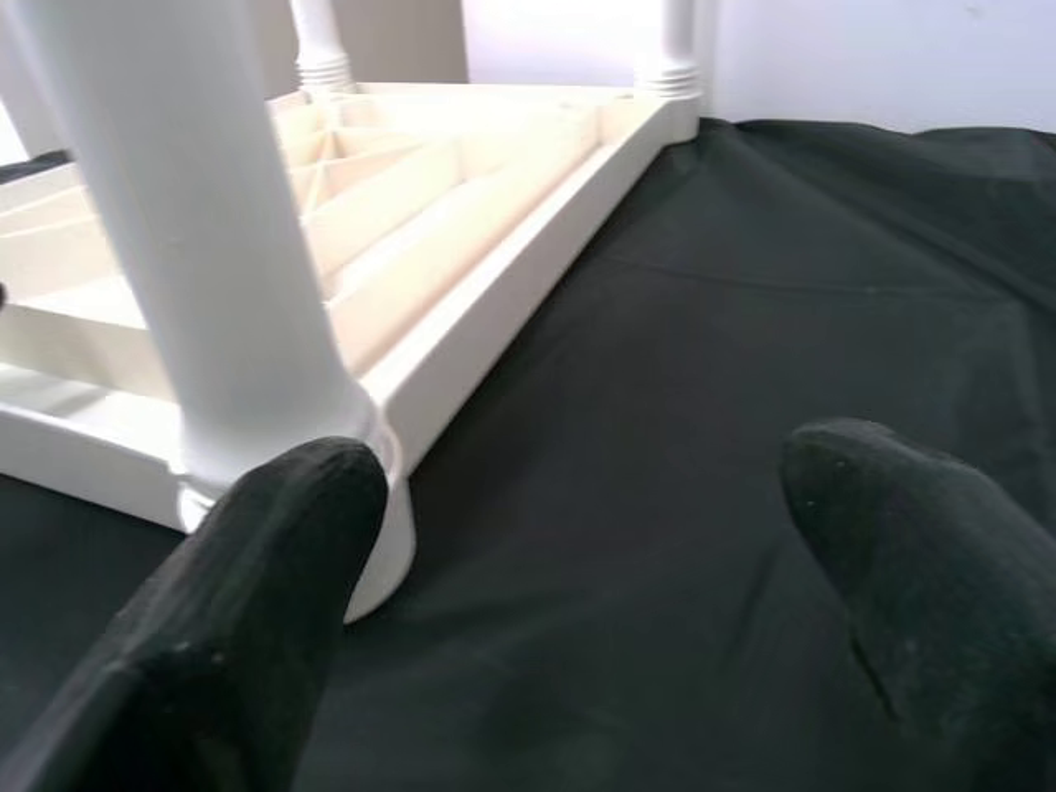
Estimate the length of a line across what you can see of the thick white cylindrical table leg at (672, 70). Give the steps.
True size ~ 5.0 cm
Opposite edges: (636, 70), (698, 70)
Apparent size = 698 - 636 = 62 px
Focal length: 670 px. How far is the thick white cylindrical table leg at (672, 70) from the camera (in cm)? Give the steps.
Distance from the camera = focal length * true size / apparent size = 670 * 5.0 / 62 = 54.0 cm
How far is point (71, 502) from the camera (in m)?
0.192
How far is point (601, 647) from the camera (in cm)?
14.5
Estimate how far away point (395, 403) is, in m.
0.188
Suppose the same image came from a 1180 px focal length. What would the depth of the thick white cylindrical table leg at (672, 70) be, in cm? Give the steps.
Distance from the camera = focal length * true size / apparent size = 1180 * 5.0 / 62 = 95.2 cm
